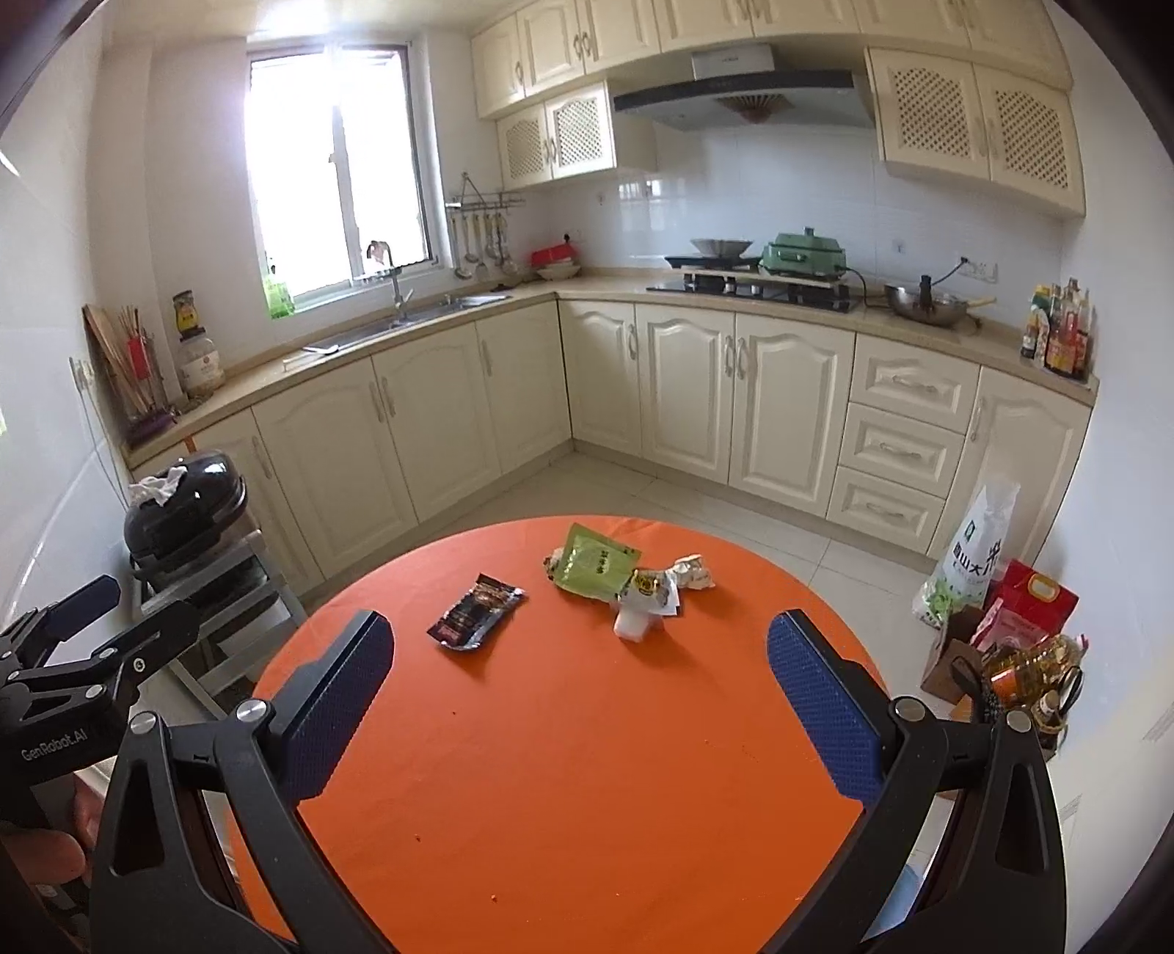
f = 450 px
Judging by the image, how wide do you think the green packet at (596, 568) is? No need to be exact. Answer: About 7 cm.
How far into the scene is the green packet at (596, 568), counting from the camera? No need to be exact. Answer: About 45 cm.
